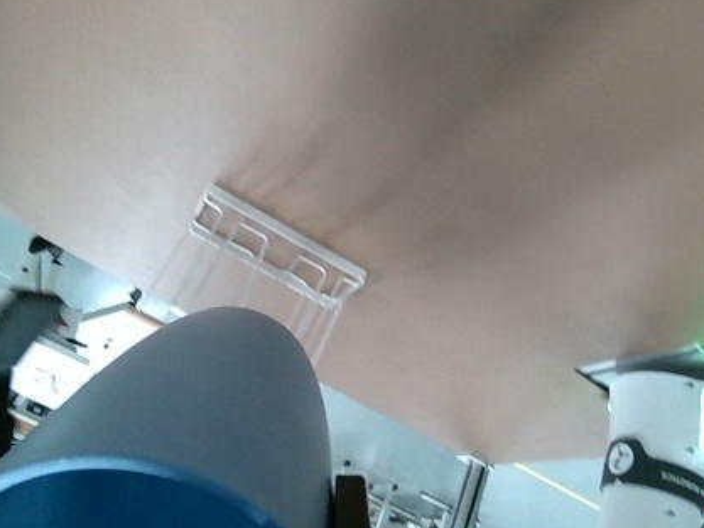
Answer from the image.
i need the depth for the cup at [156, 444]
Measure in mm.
118 mm

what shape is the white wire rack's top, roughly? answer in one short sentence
it's a long, narrow rectangle.

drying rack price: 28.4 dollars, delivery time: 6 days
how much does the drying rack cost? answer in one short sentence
the drying rack costs 28.4 dollars.

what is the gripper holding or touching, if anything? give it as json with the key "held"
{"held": "grey and blue cup-like object"}

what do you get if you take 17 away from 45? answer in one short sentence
you get 28.

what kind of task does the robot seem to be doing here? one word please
placing

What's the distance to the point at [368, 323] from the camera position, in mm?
1013 mm

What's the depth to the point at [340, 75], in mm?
572 mm

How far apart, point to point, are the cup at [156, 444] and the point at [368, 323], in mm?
900 mm

